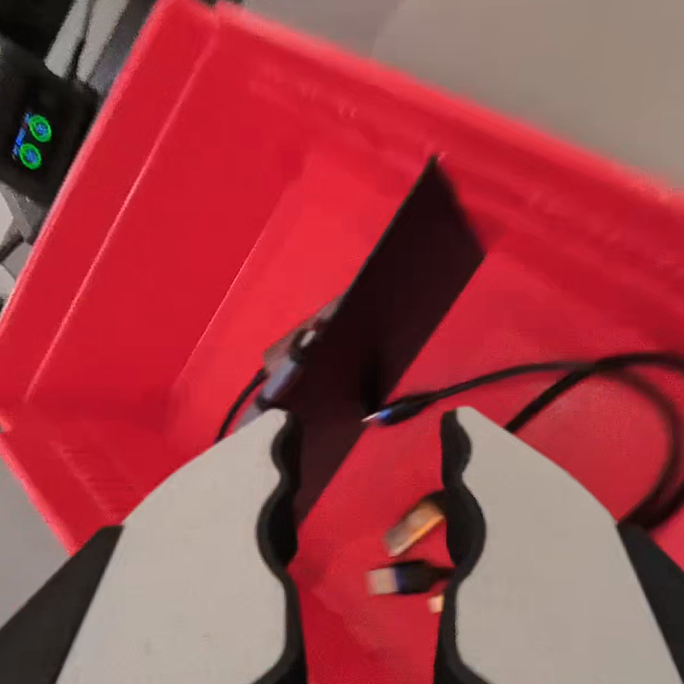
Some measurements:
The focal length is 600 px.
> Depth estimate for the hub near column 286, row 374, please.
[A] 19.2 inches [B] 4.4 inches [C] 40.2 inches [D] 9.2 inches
D
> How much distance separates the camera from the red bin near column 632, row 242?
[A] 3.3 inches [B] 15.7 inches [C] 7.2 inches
C
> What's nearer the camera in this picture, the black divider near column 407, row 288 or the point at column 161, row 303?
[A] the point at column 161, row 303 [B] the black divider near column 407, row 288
B
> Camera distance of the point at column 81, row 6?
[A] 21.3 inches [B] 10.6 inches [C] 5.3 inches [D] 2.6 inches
A
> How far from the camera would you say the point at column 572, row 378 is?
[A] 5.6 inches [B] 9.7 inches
B
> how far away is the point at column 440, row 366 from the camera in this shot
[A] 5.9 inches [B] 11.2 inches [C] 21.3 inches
B
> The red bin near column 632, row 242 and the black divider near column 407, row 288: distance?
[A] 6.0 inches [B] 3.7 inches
B
